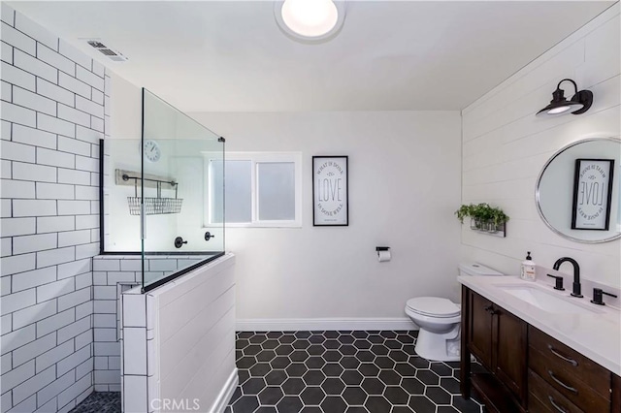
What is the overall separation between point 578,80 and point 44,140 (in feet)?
10.2

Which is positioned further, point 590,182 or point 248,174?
point 248,174

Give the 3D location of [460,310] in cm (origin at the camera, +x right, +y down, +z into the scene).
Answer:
(122, 85, 209)

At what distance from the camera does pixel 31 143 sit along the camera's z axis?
1.41 metres

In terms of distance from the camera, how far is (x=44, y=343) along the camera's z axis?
147 cm

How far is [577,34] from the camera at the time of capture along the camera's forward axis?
1.48 metres

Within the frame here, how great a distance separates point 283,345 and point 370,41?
2.59m

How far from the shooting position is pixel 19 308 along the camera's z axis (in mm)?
1354

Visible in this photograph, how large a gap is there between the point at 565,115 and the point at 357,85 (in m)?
1.37

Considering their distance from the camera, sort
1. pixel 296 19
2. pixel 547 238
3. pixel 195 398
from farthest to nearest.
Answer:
pixel 547 238
pixel 195 398
pixel 296 19

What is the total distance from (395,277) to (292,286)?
1.11 meters

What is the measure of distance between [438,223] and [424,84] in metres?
1.40

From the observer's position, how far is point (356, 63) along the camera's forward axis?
1.80 m

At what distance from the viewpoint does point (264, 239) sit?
2764 millimetres

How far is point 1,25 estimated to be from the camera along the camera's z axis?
1.29 meters

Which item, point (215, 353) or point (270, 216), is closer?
point (215, 353)

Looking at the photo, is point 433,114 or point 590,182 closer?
point 590,182

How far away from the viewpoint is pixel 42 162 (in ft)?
4.78

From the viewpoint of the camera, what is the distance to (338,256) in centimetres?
275

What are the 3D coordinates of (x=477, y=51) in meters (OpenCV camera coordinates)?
(1.10, -1.01, 1.68)

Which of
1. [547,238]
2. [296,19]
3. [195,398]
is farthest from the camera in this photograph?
[547,238]

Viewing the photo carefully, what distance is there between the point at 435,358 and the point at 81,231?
9.44 ft

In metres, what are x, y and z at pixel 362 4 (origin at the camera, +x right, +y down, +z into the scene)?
(0.26, -1.01, 1.28)
